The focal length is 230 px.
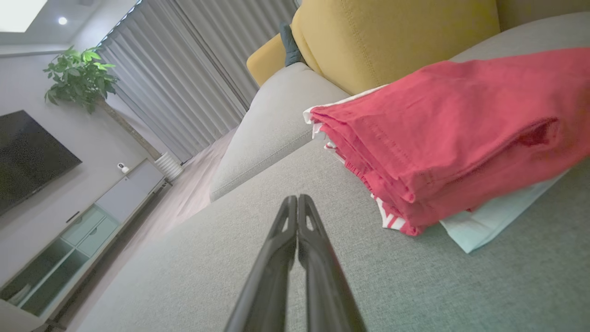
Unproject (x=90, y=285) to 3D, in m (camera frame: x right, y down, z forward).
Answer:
(-1.802, 0.890, 1.919)

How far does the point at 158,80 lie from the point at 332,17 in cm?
387.6

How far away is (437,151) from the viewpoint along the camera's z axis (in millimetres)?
147

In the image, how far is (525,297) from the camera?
0.117 metres

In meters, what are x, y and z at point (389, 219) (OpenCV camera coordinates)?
(0.078, 0.029, 0.188)

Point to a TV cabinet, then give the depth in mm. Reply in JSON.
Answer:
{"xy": [68, 239], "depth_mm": 1789}

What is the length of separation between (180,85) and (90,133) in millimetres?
1398

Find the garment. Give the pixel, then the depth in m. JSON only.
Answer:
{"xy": [451, 138], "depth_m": 0.146}

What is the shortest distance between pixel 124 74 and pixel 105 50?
37.7 cm

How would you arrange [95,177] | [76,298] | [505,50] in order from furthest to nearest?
[95,177] → [76,298] → [505,50]

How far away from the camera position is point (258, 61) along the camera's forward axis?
103.26 inches

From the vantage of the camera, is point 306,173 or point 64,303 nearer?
point 306,173

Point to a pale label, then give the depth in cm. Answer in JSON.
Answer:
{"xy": [497, 216], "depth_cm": 14.7}

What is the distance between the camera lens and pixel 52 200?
2.092m

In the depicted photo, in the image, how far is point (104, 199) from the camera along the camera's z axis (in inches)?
86.73

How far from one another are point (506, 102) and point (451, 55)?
442 mm

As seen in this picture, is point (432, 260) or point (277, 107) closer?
point (432, 260)

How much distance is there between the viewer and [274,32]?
3.236 meters

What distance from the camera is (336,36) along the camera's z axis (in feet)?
1.775

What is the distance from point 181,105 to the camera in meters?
3.648

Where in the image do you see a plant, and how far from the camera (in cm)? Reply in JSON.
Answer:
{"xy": [81, 76], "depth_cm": 256.1}
